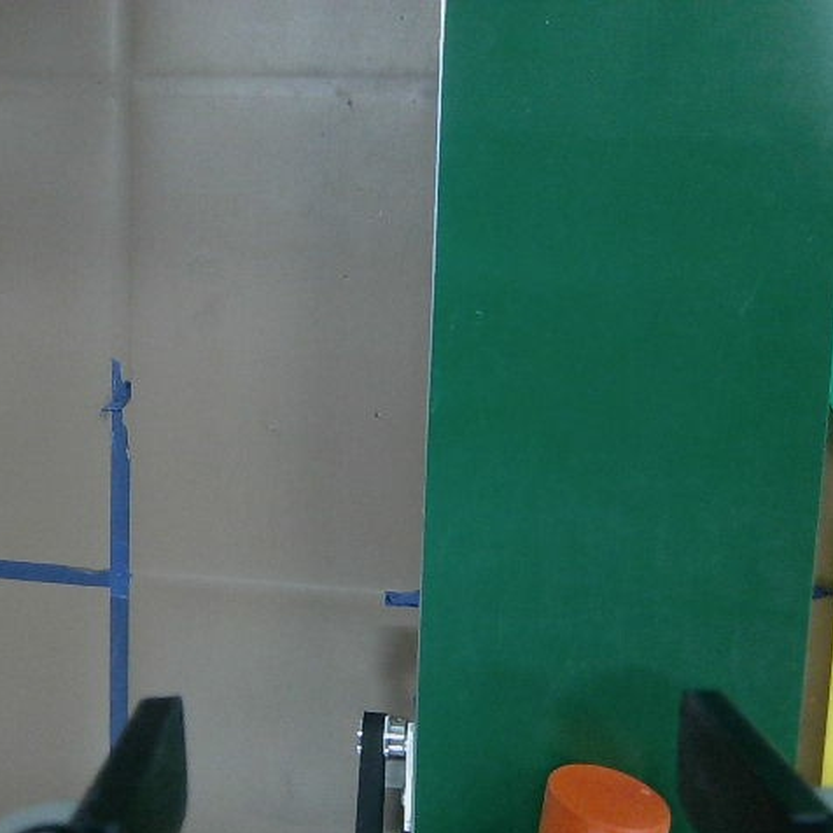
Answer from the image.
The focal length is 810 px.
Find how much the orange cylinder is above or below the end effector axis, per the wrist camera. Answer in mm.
down: 98 mm
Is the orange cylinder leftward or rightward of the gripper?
right
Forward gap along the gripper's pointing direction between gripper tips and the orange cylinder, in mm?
133 mm
